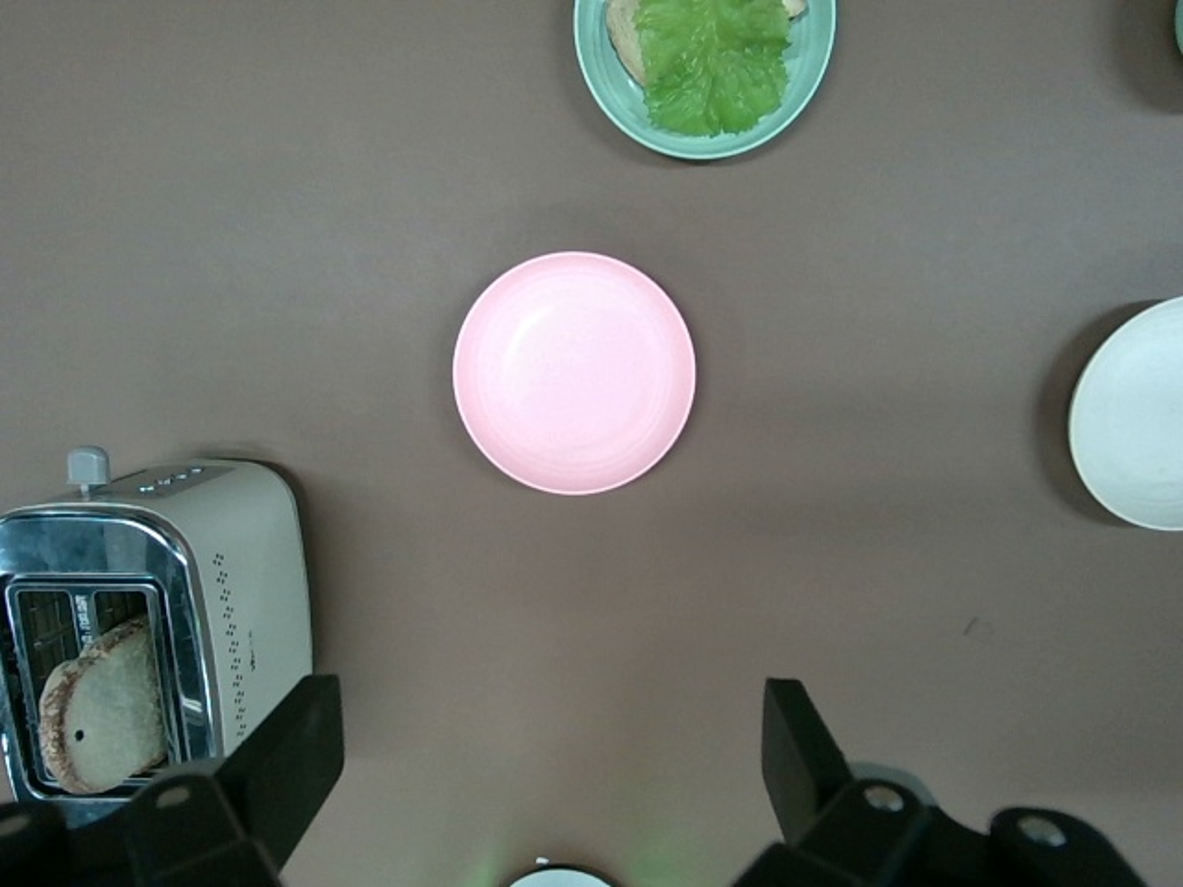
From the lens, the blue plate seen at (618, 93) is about 0.560 meters away.
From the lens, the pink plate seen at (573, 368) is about 0.608 meters away.
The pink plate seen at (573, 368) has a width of 0.200 meters.
